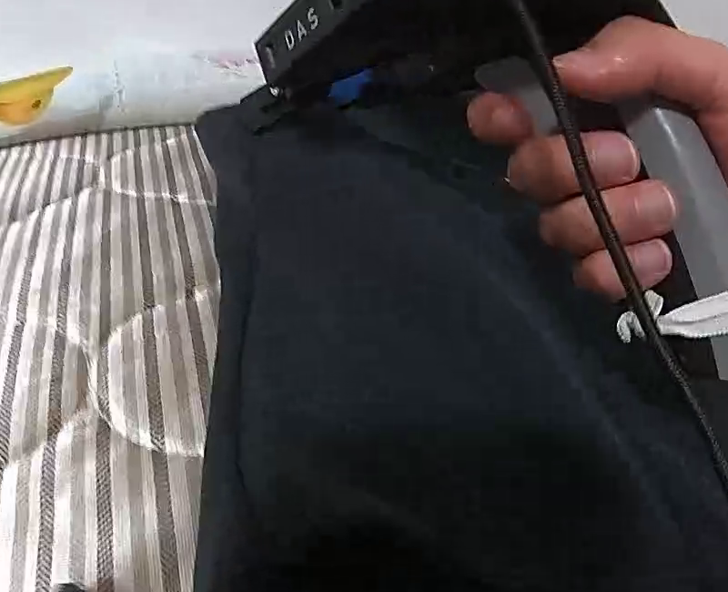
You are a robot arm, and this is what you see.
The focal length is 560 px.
Query: Determine whether the striped bed cover at (15, 385) is located at a distance greater than 200mm from the camera. Answer yes or no.
Result: no
Query: What's the straight distance from the striped bed cover at (15, 385) over to point (545, 414)?
Result: around 155mm
Query: Camera-wise, point (62, 421) or point (95, 166), which is closer?
Result: point (62, 421)
Query: Which is closer to the camera if you compare point (257, 522) and point (79, 464)?
Result: point (257, 522)
Query: From where the camera sits, does point (86, 209) lie nearer than point (545, 414)? Answer yes or no.
Result: no
